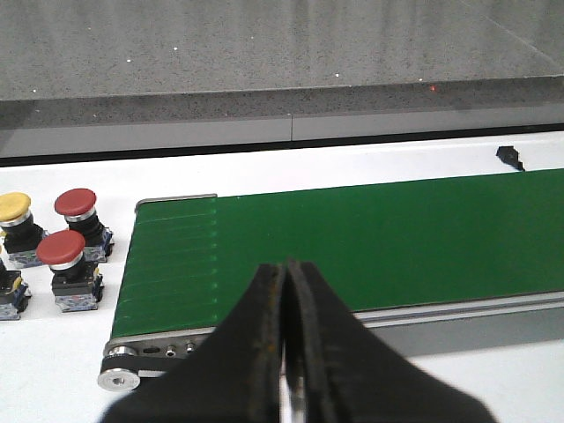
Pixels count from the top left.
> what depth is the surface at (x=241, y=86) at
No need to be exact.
The scene depth at the surface at (x=241, y=86) is 561 mm.
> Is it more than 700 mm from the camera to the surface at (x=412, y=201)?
no
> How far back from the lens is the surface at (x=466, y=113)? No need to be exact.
The surface at (x=466, y=113) appears at a camera distance of 623 mm.
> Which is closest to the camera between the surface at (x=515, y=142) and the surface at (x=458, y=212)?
Comparing the surface at (x=515, y=142) with the surface at (x=458, y=212), the nearer to the camera is the surface at (x=458, y=212).
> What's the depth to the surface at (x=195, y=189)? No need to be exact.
Relative to the camera, the surface at (x=195, y=189) sits at a depth of 549 mm.
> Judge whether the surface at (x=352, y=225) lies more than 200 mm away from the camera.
yes
